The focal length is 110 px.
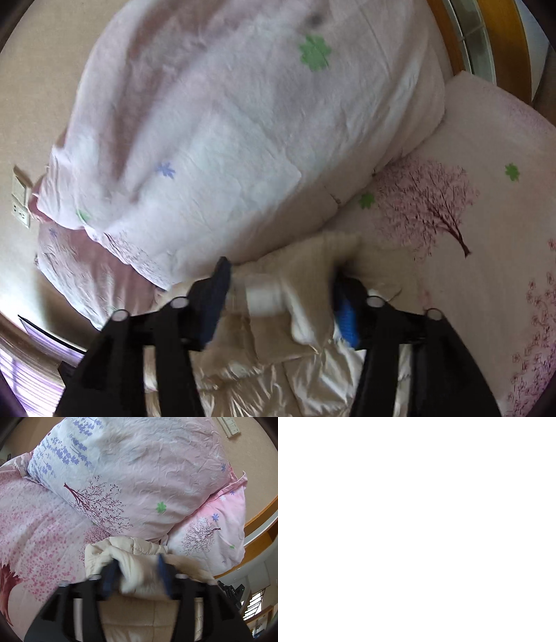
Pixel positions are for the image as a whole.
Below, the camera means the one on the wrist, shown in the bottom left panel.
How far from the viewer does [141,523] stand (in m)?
0.195

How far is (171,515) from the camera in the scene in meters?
0.214

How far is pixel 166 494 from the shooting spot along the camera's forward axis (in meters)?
0.180

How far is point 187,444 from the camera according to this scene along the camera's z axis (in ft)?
0.408

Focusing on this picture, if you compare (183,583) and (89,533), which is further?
(89,533)

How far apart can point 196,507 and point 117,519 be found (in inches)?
7.87

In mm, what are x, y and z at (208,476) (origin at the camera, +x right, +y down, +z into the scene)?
(149, -115, 170)

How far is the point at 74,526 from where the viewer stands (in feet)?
0.558

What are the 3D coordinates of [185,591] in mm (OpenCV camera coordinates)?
(35, 45, 63)

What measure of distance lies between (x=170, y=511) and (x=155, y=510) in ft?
0.126

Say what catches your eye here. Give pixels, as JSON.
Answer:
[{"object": "cream quilted puffer jacket", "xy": [131, 553]}, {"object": "pink tree-print bedspread", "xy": [35, 529]}]

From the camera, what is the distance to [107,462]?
0.420ft

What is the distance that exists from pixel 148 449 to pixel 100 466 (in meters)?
0.077

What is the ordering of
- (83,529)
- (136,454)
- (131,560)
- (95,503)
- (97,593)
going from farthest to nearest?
1. (83,529)
2. (95,503)
3. (136,454)
4. (131,560)
5. (97,593)

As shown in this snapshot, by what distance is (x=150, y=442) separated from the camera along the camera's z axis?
0.394ft

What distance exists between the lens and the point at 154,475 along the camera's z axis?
0.154 meters

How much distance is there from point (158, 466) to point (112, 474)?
73 millimetres

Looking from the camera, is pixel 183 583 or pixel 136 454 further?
pixel 136 454
